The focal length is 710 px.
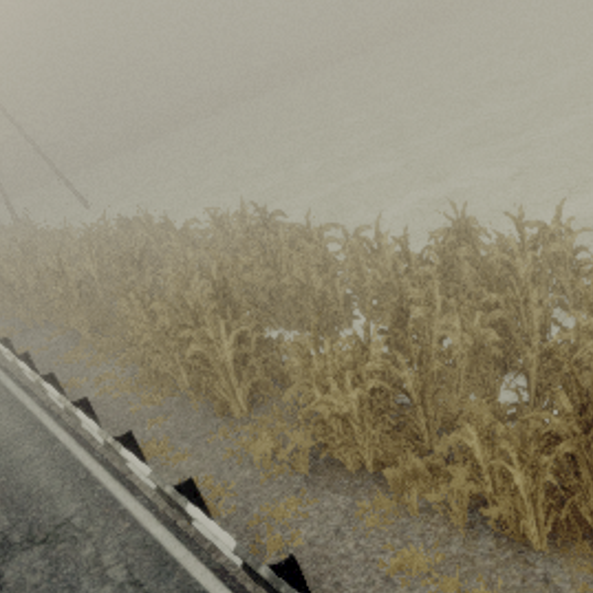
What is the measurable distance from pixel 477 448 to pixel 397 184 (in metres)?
17.0

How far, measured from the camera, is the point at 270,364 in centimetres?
1107

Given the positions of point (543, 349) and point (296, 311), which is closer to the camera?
point (543, 349)

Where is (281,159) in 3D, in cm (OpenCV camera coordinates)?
(-88, -593, 3431)

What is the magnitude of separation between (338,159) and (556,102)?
8.01 metres

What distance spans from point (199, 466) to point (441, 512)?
384 cm

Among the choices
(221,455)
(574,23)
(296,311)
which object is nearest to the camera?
(221,455)

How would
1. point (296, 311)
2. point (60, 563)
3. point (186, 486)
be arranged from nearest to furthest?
1. point (186, 486)
2. point (60, 563)
3. point (296, 311)

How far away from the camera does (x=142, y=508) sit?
8.65 m

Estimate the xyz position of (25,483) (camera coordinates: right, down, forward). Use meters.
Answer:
(-4.18, 2.88, 10.18)

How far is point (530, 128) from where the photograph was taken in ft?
77.3

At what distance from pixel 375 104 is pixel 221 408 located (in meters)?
30.9

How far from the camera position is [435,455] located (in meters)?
7.60

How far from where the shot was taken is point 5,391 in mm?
14632

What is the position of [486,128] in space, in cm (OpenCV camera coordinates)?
(616, -525, 2569)

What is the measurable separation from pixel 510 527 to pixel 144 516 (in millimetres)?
4437

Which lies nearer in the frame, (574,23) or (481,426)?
(481,426)

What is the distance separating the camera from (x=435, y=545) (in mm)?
6674

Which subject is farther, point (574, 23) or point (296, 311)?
point (574, 23)
